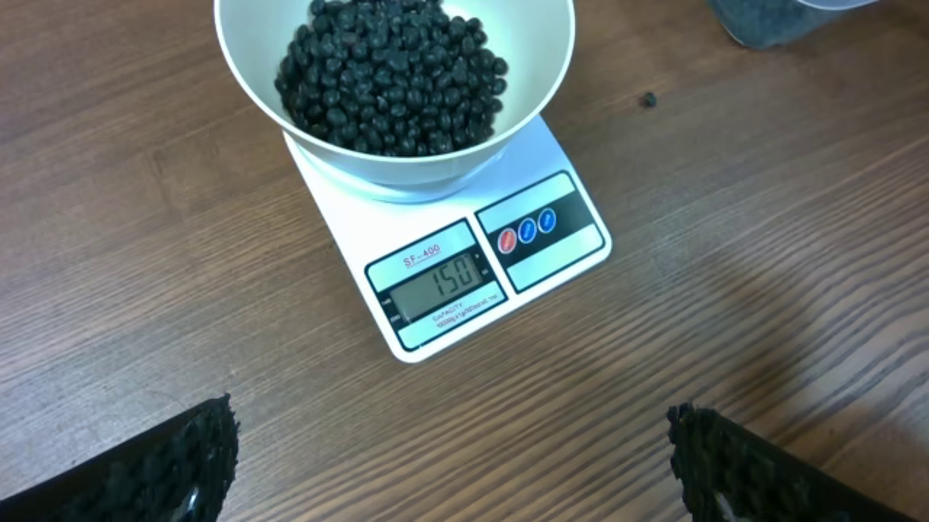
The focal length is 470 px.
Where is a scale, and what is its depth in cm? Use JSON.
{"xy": [459, 247], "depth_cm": 27.8}
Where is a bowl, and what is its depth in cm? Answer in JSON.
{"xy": [527, 23], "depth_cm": 26.5}
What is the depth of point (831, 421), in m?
0.300
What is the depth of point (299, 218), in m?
0.293
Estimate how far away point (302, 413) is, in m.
0.264
